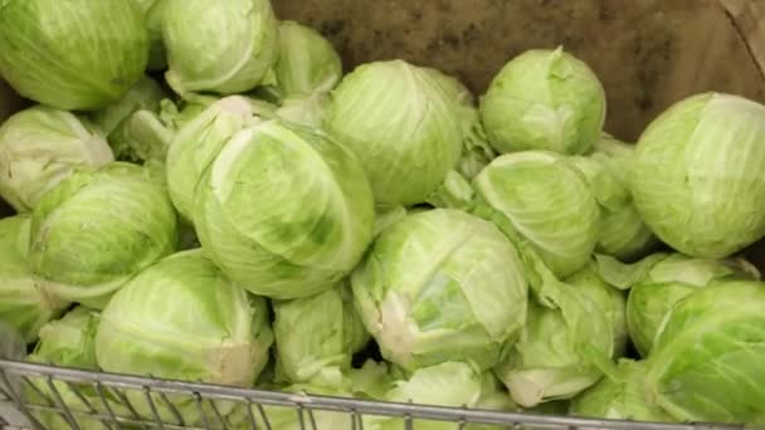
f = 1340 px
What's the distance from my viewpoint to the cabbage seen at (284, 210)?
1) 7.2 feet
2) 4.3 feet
2
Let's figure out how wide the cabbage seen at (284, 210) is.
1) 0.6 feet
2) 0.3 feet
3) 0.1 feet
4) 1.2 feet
1
